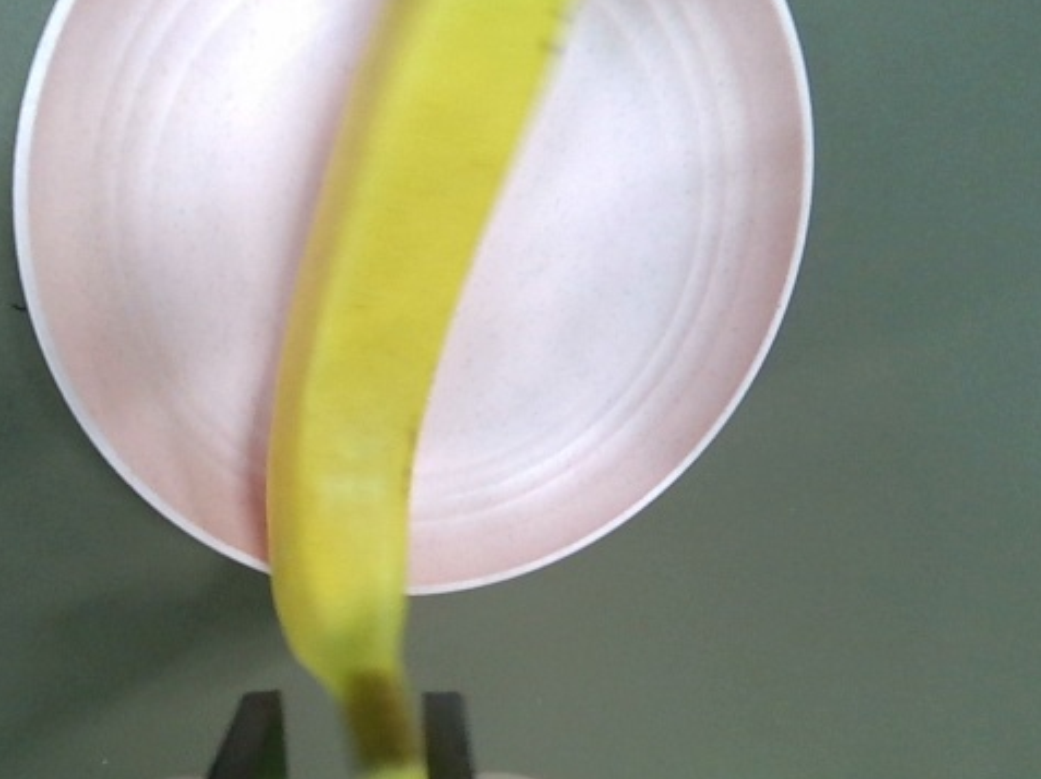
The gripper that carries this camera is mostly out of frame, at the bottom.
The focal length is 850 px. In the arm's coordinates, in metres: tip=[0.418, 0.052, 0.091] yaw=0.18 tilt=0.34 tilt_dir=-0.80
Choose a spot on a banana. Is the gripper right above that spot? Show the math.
Banana: pixel (404, 348)
Where the gripper would land: (353, 742)
Offset right in the picture ≈ 0.019 m
Offset up in the picture ≈ 0.067 m
Picture right, in the arm's axes = (cos(yaw), sin(yaw)) = (cos(0.18), sin(0.18)) = (0.984, 0.179)
Picture up, in the arm's axes = (-sin(yaw), cos(yaw)) = (-0.179, 0.984)
Move = offset right × picture right + offset up × picture up = 0.019 × (0.984, 0.179) + 0.067 × (-0.179, 0.984) = (0.007, 0.069) m
Target = tip + move = (0.418, 0.052) + (0.007, 0.069) = (0.425, 0.121) m
Length of the move = √(0.007² + 0.069²) = 0.069 m
Lined up (within 0.02 m)? 0.069 ≥ 0.02, so no
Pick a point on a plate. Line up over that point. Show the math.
Plate: pixel (644, 280)
Where the gripper would land: (353, 742)
Offset right in the picture ≈ 0.098 m
Offset up in the picture ≈ 0.066 m
Picture right, in the arm's axes = (cos(yaw), sin(yaw)) = (cos(0.18), sin(0.18)) = (0.984, 0.179)
Picture up, in the arm's axes = (-sin(yaw), cos(yaw)) = (-0.179, 0.984)
Move = offset right × picture right + offset up × picture up = 0.098 × (0.984, 0.179) + 0.066 × (-0.179, 0.984) = (0.085, 0.082) m
Target = tip + move = (0.418, 0.052) + (0.085, 0.082) = (0.503, 0.134) m
Length of the move = √(0.085² + 0.082²) = 0.118 m
Already lined up (within 0.02 m)? 0.118 ≥ 0.02, so no
